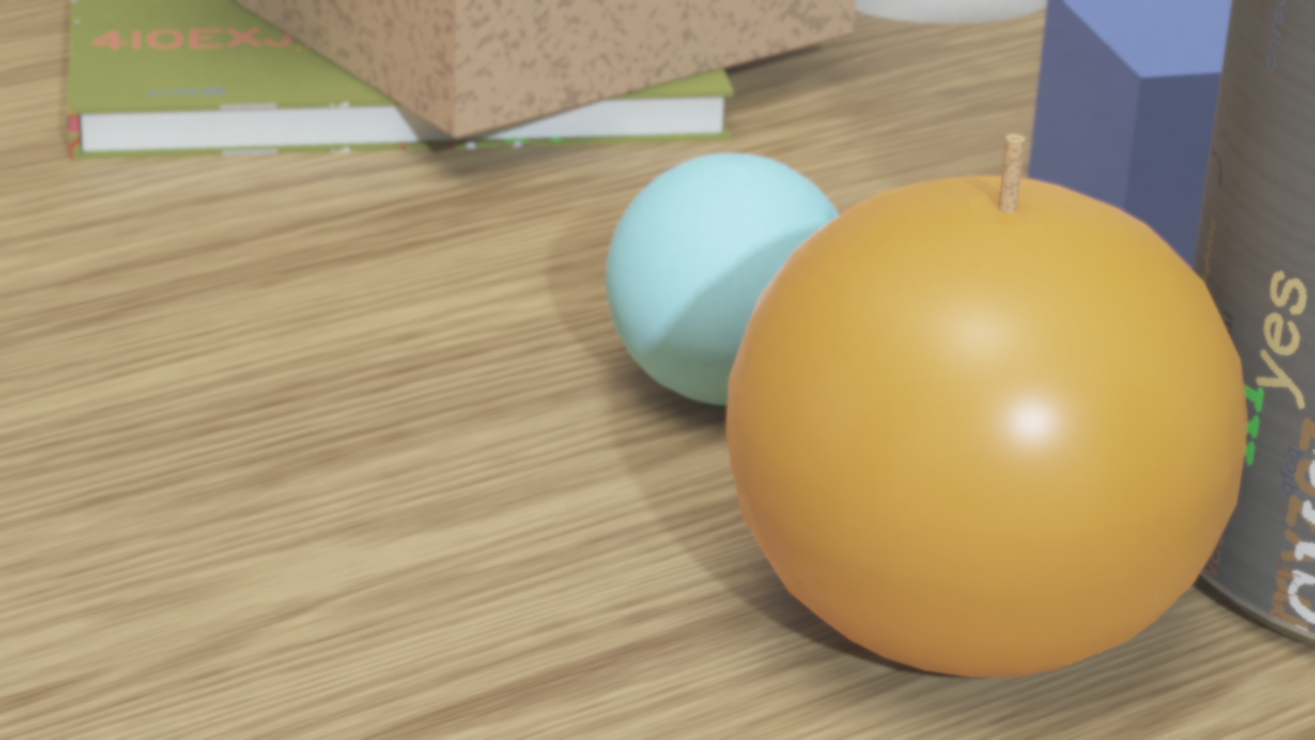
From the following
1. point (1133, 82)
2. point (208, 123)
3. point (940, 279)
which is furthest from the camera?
point (208, 123)

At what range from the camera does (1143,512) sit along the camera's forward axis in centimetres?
36.2

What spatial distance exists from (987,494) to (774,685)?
5.0 centimetres

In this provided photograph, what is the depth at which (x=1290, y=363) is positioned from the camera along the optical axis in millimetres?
386

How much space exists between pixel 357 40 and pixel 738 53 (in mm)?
74

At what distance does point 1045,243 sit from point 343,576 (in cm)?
11.4

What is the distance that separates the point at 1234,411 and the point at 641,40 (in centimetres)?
19.4

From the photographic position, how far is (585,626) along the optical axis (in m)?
0.402

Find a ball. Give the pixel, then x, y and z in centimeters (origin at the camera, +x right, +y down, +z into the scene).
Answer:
(704, 264), at (0.7, -1.6, 43.5)

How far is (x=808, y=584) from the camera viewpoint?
377 millimetres

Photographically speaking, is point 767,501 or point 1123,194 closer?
point 767,501

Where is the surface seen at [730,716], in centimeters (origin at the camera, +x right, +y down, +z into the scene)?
(1.0, 4.7, 38.4)

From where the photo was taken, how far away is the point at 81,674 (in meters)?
0.386

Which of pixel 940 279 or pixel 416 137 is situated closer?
pixel 940 279

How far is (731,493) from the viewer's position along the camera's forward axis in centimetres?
43.5

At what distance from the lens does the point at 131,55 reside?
21.63 inches

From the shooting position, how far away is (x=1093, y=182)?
0.500 meters

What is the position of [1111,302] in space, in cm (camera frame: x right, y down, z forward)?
(5.8, -0.9, 36.4)
